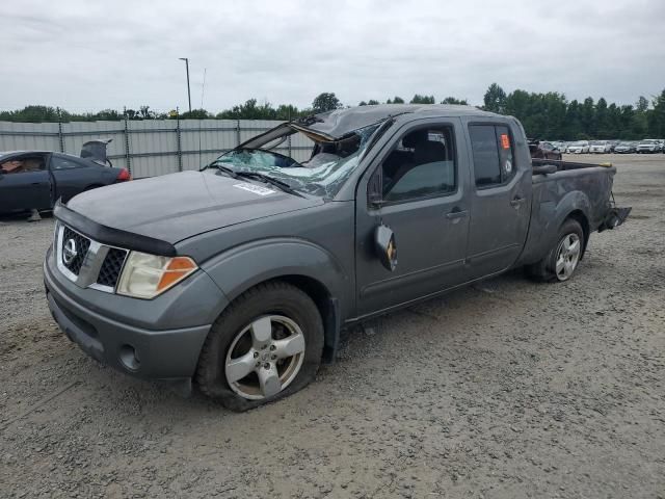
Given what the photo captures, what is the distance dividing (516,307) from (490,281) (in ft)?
2.51

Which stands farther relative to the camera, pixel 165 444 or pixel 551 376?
pixel 551 376

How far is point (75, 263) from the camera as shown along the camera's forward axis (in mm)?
2939

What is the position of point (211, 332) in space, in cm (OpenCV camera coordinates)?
(-62, 42, 268)

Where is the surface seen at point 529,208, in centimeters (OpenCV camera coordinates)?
(174, -36, 459)

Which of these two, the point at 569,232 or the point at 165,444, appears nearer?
the point at 165,444

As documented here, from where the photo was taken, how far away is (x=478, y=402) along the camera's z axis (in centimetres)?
308

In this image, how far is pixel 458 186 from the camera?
12.7 feet

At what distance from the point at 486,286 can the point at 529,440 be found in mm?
2728

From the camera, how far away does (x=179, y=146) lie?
18.9m

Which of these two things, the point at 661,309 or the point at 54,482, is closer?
the point at 54,482

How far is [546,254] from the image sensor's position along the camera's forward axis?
5.10m

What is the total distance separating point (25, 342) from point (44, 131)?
14.6 meters

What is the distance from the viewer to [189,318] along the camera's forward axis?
100 inches

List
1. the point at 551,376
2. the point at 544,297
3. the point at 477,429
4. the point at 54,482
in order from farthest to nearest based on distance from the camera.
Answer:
the point at 544,297 → the point at 551,376 → the point at 477,429 → the point at 54,482

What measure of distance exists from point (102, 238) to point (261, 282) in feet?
2.76

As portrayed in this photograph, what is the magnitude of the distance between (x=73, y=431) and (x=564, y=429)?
8.56 feet

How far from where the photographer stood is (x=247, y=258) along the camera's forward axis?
2717mm

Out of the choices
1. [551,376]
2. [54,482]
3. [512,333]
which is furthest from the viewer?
[512,333]

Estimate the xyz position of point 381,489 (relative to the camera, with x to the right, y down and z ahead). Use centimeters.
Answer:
(22, 108, 235)

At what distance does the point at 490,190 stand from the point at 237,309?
2.38m

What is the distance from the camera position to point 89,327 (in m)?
2.75

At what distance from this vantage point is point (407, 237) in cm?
353
